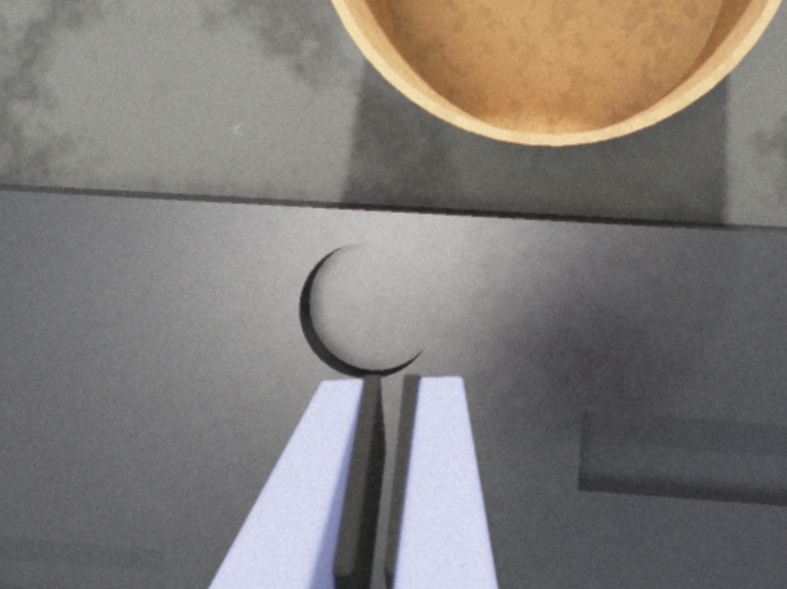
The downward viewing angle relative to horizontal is 79 deg.
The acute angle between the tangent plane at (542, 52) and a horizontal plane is 0 deg.
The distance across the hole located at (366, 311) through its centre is 2.6 centimetres.
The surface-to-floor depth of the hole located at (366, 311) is 0.9 centimetres.
